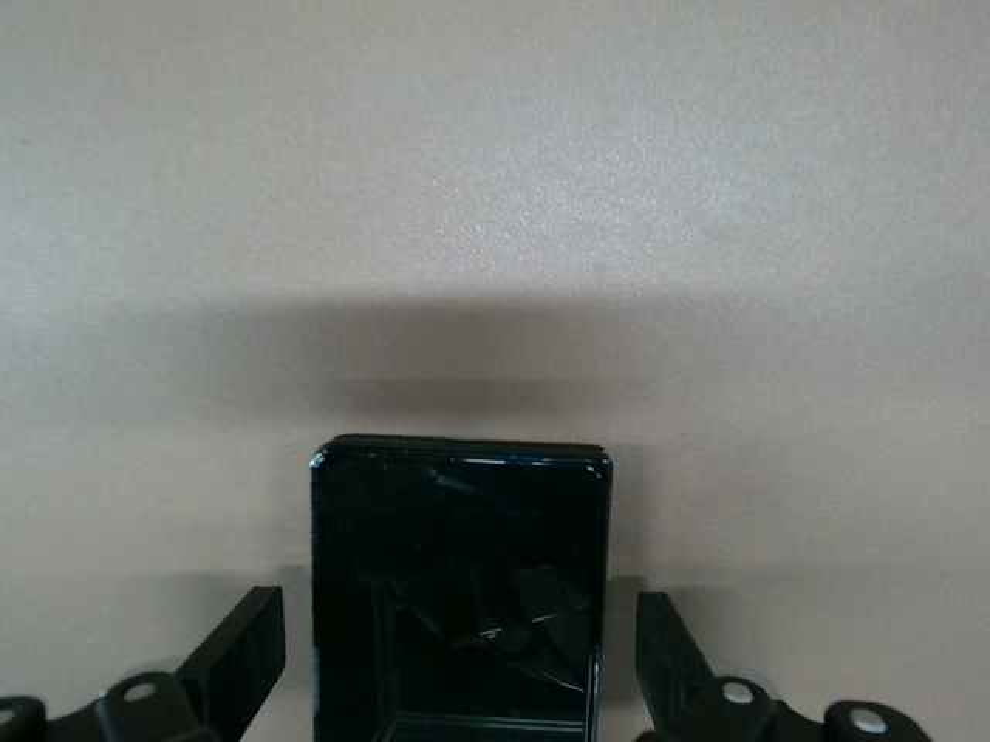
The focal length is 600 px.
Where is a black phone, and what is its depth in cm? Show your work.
Position in the image: (458, 549)
Edge pixels: (313, 588), (604, 588)
Size in the image = 604 - 313 = 291 px
Physical size ≈ 7.0 cm
Depth = focal length × physical size / size in the image = 600 × 7.0 / 291 = 14.4 cm
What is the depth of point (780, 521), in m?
0.148
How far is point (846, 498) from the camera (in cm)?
14.6
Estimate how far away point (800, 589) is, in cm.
15.0
